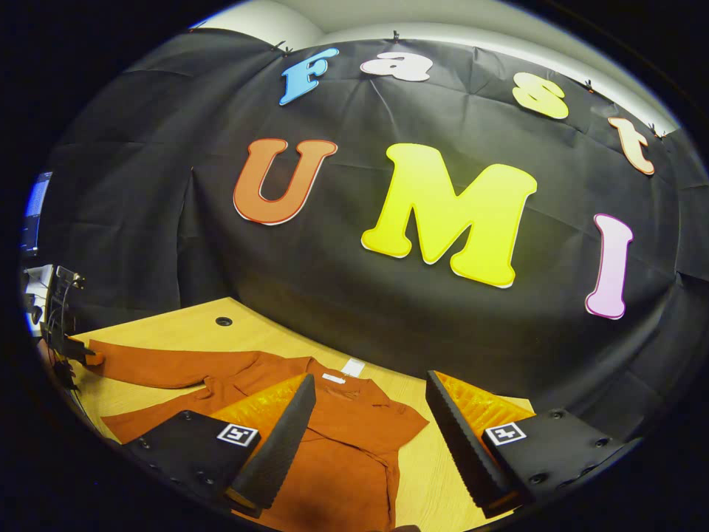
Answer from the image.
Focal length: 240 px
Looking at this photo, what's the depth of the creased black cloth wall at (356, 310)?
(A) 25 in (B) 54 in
A
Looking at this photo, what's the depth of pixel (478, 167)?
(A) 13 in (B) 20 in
B
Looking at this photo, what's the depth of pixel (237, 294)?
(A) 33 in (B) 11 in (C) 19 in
A
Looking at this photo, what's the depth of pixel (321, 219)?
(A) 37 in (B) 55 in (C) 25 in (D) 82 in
C
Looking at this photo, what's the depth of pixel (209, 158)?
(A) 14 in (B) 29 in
B
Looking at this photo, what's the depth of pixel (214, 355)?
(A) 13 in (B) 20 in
B
